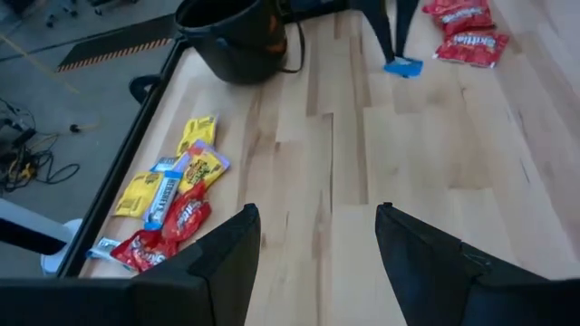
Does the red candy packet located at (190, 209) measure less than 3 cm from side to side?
No.
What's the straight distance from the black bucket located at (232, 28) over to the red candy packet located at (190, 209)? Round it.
Around 26 cm.
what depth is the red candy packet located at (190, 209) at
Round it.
Around 39 cm.
